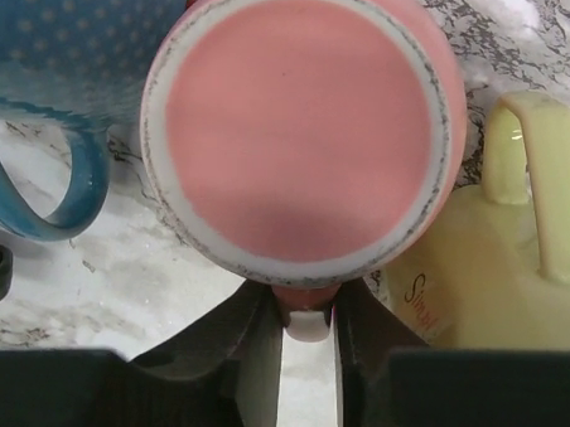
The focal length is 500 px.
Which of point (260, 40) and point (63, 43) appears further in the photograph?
point (63, 43)

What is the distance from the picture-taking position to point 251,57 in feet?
0.285

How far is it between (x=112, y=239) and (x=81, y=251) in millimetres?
16

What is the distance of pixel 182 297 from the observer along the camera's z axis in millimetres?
221

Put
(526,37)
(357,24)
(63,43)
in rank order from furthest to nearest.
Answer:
(526,37), (63,43), (357,24)

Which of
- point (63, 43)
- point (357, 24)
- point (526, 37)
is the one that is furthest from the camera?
point (526, 37)

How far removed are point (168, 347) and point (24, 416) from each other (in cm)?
5.1

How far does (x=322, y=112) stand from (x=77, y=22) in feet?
0.196

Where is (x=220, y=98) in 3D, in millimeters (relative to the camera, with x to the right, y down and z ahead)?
(-12, -21, 90)

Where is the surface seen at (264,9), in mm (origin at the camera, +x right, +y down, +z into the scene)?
(-3, -35, 84)

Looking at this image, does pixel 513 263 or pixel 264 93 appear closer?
pixel 264 93

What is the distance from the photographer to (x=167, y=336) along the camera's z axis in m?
0.227

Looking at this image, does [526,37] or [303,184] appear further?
[526,37]

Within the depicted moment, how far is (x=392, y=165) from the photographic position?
8.8 centimetres

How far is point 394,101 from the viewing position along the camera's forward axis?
0.085 m

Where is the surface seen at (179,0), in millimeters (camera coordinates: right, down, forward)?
(-29, -60, 141)

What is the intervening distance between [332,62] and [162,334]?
17.5 cm

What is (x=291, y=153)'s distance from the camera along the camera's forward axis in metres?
0.090

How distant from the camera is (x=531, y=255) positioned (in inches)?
4.78

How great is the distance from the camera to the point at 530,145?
0.127 metres

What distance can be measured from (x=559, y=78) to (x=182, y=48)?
5.79 inches

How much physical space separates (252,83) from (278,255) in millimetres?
33

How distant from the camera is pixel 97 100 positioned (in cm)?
13.8
